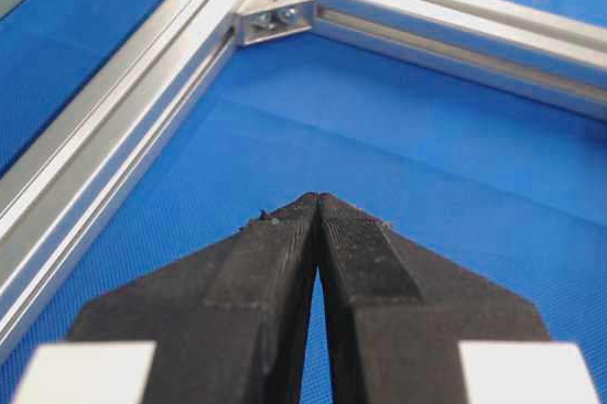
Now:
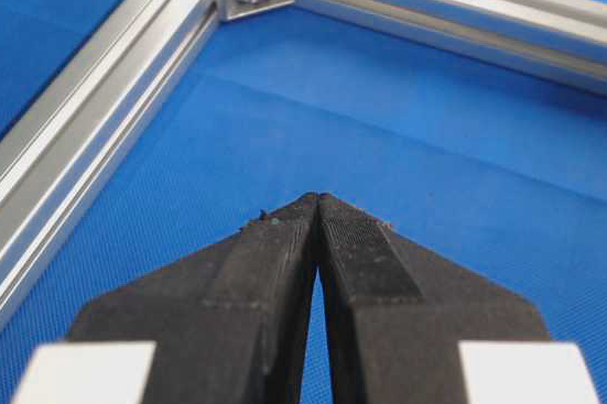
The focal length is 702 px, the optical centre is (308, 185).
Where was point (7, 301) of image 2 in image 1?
[20, 318]
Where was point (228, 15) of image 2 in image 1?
[245, 41]
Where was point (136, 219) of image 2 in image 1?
[150, 239]
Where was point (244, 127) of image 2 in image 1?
[260, 150]
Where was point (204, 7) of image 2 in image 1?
[221, 31]
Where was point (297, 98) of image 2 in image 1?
[314, 122]
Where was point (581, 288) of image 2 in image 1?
[598, 318]
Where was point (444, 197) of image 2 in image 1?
[460, 223]
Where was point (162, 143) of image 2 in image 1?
[178, 164]
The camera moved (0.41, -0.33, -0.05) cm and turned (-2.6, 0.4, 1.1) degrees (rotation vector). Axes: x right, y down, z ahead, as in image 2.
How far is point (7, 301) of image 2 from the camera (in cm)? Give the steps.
Match in image 1: (20, 318)
Lens distortion: small
Without the rotation = (20, 318) rotated by (2.6, -0.4, -1.1) degrees = (19, 291)
Disparity in x = 19 - 7 = 12 px
Pixels from centre = 19 - 308 = -289 px
Depth = (focal length * move right - pixels from centre * move ahead) / disparity = (702 * 0.41 - (-289) * (-0.05)) / 12 = (287.82 - 14.45) / 12 = 273.37 / 12 = 22.8 cm
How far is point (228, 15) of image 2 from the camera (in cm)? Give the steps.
Match in image 1: (245, 41)
Lens distortion: small
Without the rotation = (245, 41) rotated by (2.6, -0.4, -1.1) degrees = (236, 9)
Disparity in x = 236 - 228 = 8 px, too small to triangulate
Depth by eye ~ 32.8 cm
